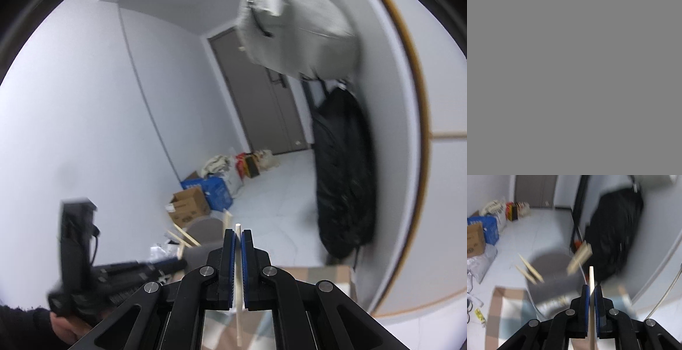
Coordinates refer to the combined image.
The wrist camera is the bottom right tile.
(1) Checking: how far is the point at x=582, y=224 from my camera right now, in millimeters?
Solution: 1329 mm
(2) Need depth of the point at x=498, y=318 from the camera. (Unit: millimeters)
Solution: 242 mm
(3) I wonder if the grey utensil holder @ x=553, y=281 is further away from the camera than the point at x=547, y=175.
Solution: no
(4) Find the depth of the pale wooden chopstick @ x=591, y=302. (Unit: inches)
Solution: 4 in
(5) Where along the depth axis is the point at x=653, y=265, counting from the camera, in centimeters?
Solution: 35 cm
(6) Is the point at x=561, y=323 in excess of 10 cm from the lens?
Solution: no
